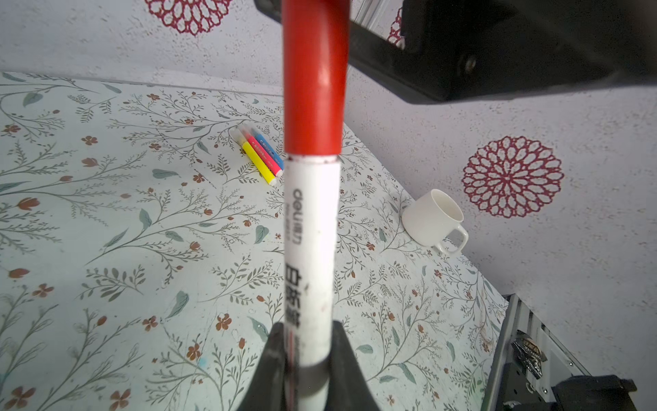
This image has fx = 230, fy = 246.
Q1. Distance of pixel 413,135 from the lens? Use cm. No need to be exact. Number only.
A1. 64

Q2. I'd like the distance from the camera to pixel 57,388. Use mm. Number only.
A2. 177

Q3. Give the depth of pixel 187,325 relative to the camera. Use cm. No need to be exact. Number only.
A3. 24

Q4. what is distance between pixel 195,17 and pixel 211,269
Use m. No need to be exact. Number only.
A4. 0.45

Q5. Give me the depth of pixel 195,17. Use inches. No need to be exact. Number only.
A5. 17

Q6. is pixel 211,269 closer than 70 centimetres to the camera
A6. Yes.

